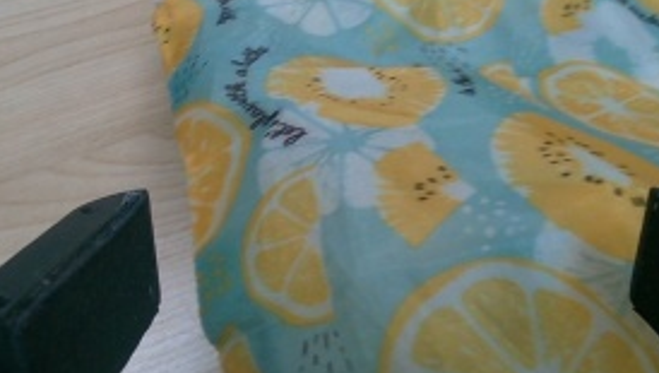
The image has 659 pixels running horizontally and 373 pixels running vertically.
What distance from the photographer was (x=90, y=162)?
0.183 m

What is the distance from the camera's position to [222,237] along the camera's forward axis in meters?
0.110

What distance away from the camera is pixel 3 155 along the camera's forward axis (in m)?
0.181

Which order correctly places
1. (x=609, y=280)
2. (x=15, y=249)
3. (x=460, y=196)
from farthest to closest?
(x=15, y=249)
(x=460, y=196)
(x=609, y=280)

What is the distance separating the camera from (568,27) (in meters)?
0.186

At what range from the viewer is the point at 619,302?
81 millimetres

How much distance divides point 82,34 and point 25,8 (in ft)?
0.087

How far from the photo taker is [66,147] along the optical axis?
0.604 feet

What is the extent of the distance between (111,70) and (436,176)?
0.470ft

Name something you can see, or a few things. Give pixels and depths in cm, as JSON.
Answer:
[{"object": "cloth", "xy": [501, 191], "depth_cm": 10.4}]

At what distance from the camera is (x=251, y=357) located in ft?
0.334

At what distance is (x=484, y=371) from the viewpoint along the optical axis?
0.084 m

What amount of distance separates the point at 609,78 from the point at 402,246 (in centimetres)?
12.6

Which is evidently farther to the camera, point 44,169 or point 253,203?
point 44,169

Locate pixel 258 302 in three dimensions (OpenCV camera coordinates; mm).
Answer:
(-14, 23, 103)

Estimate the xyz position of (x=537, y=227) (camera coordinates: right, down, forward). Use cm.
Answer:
(3.9, 0.8, 9.7)

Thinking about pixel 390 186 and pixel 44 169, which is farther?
pixel 44 169
